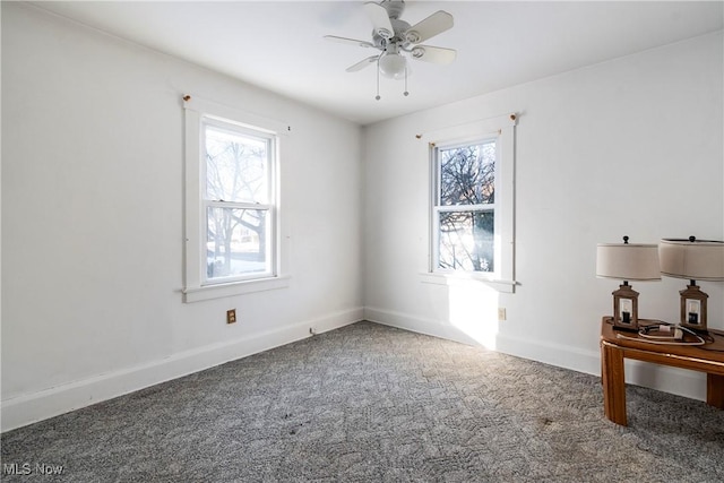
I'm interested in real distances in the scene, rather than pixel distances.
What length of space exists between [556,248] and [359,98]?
7.70 ft

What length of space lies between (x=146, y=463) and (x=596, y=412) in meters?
2.62

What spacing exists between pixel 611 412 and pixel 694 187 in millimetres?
1659

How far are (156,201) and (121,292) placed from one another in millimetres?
703

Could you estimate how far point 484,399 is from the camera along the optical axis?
7.88 ft

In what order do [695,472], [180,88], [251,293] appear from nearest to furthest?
1. [695,472]
2. [180,88]
3. [251,293]

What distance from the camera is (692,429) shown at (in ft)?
6.68

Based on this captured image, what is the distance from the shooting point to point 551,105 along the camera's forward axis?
3.03 meters

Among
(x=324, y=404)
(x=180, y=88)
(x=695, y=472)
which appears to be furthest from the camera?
(x=180, y=88)

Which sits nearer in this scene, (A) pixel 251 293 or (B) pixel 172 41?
(B) pixel 172 41

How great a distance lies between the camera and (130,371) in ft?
8.31

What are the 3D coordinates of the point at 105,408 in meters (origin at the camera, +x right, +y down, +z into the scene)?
(-1.67, 1.09, 2.28)

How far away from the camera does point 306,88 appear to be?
333 cm

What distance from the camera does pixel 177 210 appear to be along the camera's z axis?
2.79 metres

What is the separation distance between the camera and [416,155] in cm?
398

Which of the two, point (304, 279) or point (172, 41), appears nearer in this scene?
point (172, 41)

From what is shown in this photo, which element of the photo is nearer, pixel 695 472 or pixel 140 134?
pixel 695 472

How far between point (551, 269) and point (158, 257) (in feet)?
10.6

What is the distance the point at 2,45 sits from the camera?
2021mm

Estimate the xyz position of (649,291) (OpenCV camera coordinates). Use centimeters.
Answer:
(216, 37, 262)

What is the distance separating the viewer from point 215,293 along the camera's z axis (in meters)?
3.03

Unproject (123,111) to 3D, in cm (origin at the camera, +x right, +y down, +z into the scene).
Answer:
(-170, -93, 250)

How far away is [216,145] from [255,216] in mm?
729
